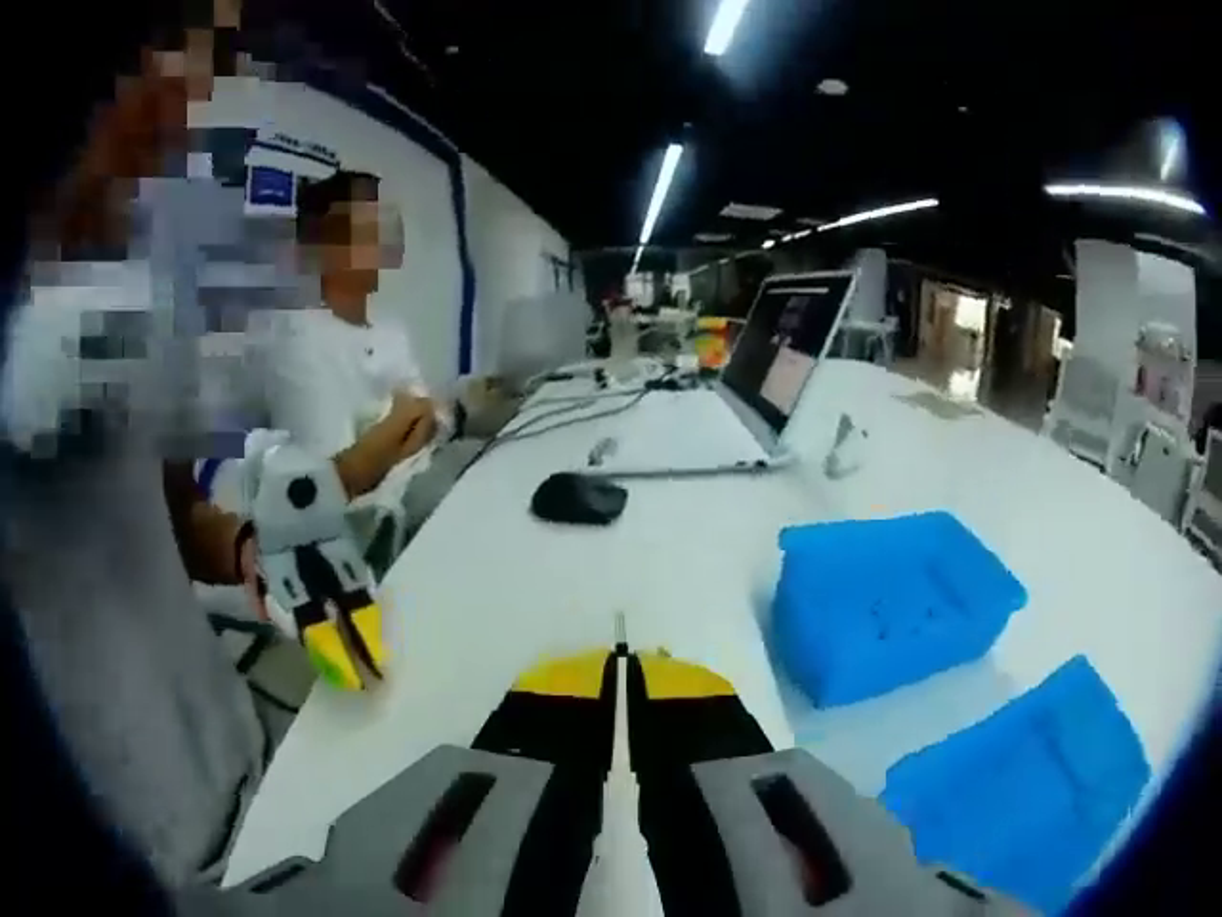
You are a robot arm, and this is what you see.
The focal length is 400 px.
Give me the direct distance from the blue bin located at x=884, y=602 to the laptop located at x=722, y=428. About 37.4 centimetres.
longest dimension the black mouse About 9.1 centimetres.
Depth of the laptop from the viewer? About 58.0 centimetres.
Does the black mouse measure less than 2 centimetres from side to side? No.
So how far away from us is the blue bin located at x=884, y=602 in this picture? About 24.3 centimetres.
